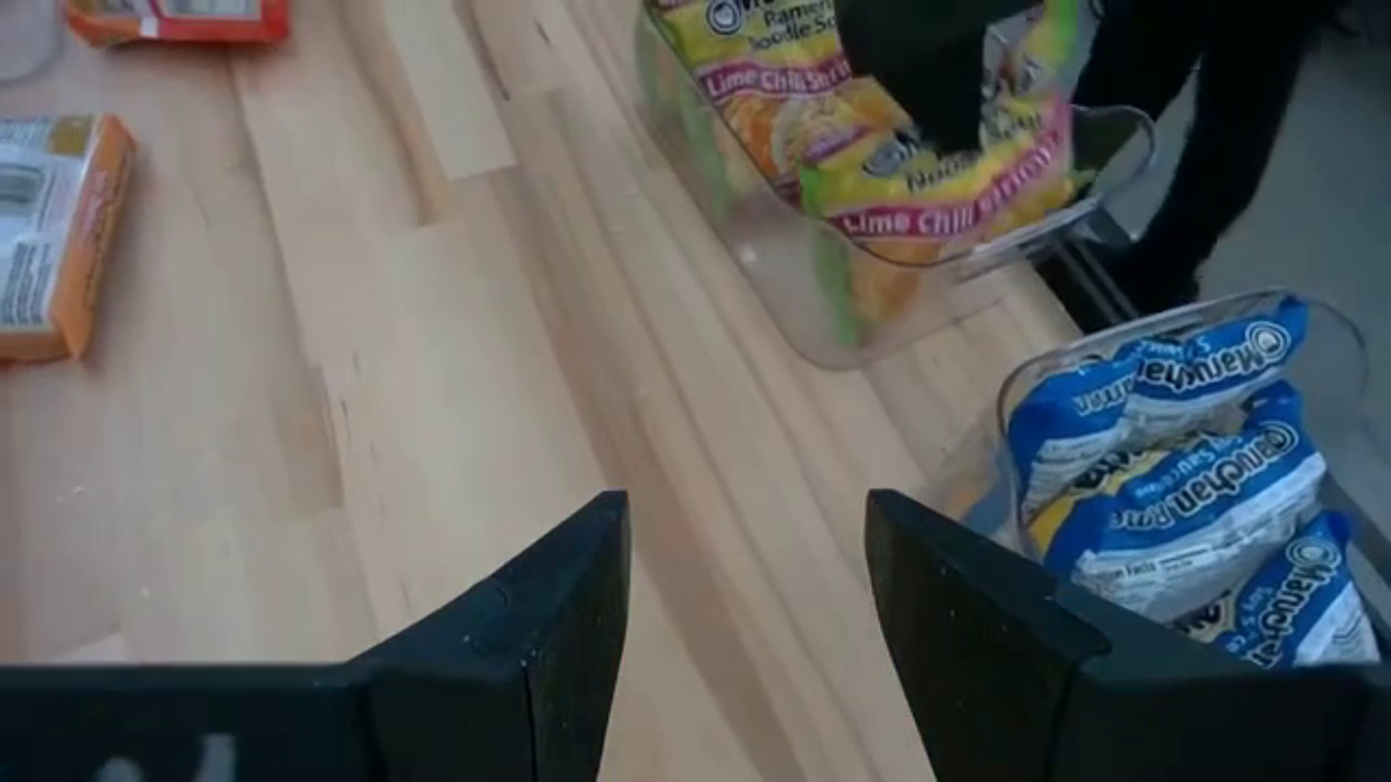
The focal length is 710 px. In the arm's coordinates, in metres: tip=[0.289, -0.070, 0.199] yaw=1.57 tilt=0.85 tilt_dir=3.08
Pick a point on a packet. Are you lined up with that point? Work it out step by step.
Packet: at (70, 153)
Where the gripper would land, going straight down: (676, 678)
Offset right in the image ≈ -0.304 m
Offset up in the image ≈ 0.230 m
Image right, in the arm's axes = (cos(yaw), sin(yaw)) = (cos(1.57), sin(1.57)) = (0.001, 1.000)
Image up, in the arm's axes = (-sin(yaw), cos(yaw)) = (-1.000, 0.001)
Move = offset right × image right + offset up × image up = -0.304 × (0.001, 1.000) + 0.230 × (-1.000, 0.001) = (-0.230, -0.304) m
Goal = tip + move = (0.289, -0.070) + (-0.230, -0.304) = (0.059, -0.374) m
Distance to move = √((-0.230)² + (-0.304)²) = 0.381 m
Lined up (within 0.02 m)? 0.381 ≥ 0.02, so no
